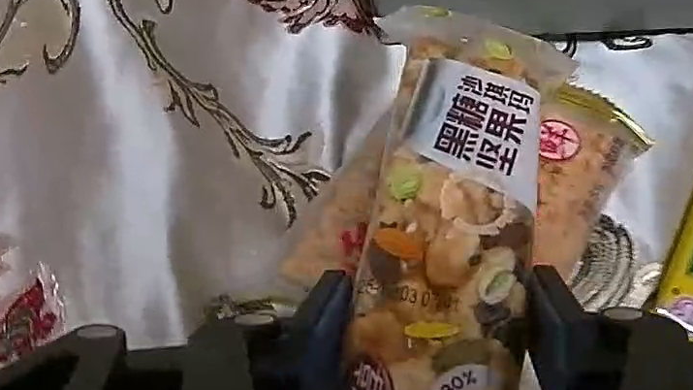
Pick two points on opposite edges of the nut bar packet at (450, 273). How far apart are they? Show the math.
Physical span ≈ 3.2 cm
Opposite edges: (360, 264), (526, 281)
Apparent span = √((526 - 360)² + (281 - 264)²) = 167 px
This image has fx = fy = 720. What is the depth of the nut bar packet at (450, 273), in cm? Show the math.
Depth = focal length · physical span / apparent span = 720 · 3.2 / 167 = 13.8 cm
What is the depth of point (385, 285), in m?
0.133
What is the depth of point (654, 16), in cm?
29.3
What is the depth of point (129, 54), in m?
0.220
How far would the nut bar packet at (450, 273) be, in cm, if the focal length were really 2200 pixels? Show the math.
Depth = focal length · physical span / apparent span = 2200 · 3.2 / 167 = 42.2 cm
